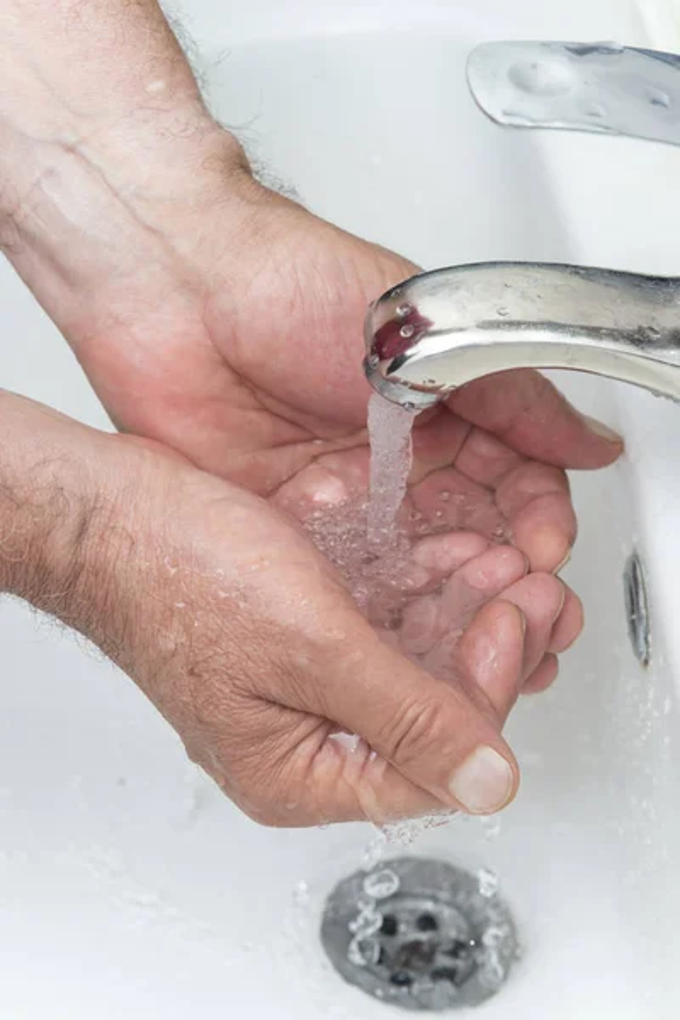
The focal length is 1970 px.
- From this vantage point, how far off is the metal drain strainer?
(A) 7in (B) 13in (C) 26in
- (C) 26in
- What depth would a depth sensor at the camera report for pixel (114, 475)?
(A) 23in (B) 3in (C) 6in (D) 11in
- (A) 23in
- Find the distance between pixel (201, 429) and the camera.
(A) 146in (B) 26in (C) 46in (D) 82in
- (B) 26in
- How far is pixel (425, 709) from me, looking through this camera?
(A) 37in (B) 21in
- (B) 21in
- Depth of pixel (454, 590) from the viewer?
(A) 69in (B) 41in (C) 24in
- (C) 24in
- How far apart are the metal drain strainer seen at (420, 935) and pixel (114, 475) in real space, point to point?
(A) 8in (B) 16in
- (A) 8in
